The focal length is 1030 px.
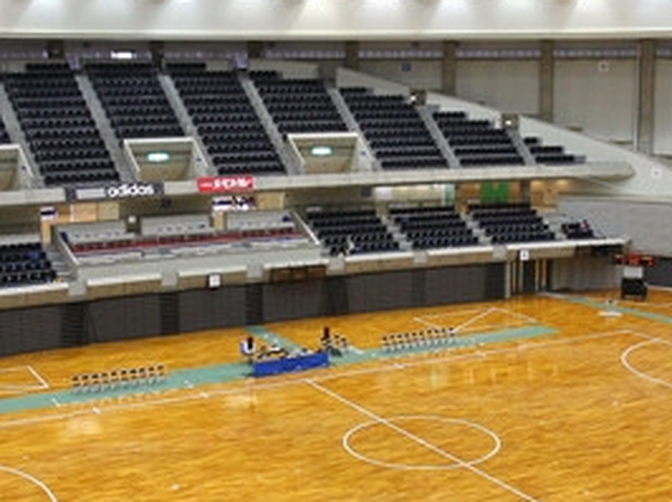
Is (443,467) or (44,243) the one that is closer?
(443,467)

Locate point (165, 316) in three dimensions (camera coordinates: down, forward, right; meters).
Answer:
(2.20, 34.56, -5.70)

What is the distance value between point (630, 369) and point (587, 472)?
342 inches

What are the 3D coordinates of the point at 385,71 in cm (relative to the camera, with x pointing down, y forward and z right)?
(-787, 4530, 217)

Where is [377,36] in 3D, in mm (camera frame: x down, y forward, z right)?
(-8530, 40996, 1659)

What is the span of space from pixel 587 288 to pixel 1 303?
22139mm

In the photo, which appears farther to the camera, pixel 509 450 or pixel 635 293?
pixel 635 293

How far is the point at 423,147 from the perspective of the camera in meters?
40.8

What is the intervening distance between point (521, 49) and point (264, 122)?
12057mm

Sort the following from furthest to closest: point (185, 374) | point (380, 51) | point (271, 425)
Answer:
point (380, 51) > point (185, 374) > point (271, 425)

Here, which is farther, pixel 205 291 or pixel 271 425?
pixel 205 291

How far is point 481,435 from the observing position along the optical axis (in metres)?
23.8

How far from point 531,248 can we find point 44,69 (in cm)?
2010

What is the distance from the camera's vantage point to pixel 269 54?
146 feet

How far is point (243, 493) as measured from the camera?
2047 cm

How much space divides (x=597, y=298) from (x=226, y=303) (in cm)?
1422

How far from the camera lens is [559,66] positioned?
4376 centimetres

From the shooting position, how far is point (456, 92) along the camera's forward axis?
45.1 metres

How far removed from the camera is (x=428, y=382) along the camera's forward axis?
28409 millimetres

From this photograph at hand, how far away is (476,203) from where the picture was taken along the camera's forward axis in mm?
42011

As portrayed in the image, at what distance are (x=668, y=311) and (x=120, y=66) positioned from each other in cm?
2336

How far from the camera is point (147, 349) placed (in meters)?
32.7

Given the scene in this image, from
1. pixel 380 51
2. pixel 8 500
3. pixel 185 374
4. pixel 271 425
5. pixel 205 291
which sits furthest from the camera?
pixel 380 51
